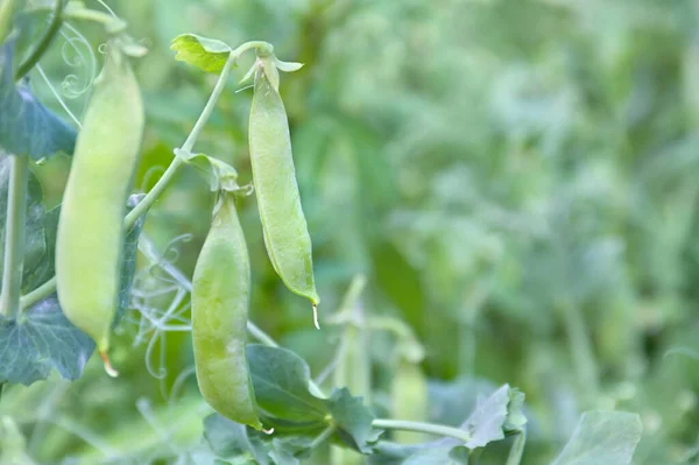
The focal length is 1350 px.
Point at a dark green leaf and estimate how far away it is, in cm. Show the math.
Pixel: (284, 389)
Endpoints: (254, 344), (310, 429)
Size in pixels = sqrt((310 - 254)^2 + (429 - 344)^2) = 102 px
Physical size: about 2.8 cm
Depth = focal length * physical size / size in pixels = 1350 * 2.8 / 102 = 37.1 cm
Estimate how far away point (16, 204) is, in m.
0.318
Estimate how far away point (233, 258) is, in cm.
31.9
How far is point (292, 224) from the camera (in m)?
0.327
